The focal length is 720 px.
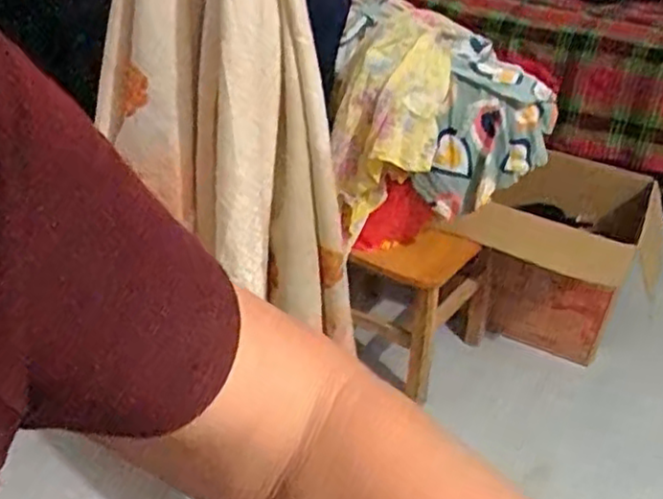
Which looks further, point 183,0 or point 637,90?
point 637,90

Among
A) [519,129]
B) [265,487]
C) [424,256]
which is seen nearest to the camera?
[265,487]

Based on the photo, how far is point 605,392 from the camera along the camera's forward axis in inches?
55.45

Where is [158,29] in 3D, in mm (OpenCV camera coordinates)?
(-170, -217, 712)

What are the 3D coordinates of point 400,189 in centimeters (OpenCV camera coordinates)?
(11.2, -9.8, 117.6)

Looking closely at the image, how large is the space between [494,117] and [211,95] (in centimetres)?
46.7

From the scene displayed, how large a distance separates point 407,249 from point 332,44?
36.4 centimetres

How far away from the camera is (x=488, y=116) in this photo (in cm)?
104.0

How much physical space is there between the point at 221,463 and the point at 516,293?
1171mm

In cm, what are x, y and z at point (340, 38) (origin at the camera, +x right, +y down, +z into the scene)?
(1.4, -32.9, 113.0)

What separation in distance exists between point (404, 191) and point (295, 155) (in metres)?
0.458

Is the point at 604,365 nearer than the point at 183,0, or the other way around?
the point at 183,0

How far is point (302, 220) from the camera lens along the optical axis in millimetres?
773

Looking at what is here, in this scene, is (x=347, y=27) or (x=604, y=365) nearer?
(x=347, y=27)

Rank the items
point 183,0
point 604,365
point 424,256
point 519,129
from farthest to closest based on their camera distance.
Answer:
point 604,365
point 424,256
point 519,129
point 183,0

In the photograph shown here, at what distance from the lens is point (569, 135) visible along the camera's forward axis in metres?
1.565

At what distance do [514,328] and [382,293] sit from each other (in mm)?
299

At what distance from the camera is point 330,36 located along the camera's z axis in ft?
3.700

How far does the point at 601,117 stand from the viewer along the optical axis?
5.423 feet

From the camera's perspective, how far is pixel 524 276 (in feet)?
4.495

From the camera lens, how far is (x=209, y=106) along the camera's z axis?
71.3 cm

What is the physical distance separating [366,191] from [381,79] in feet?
0.610

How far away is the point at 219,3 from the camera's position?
66.6cm
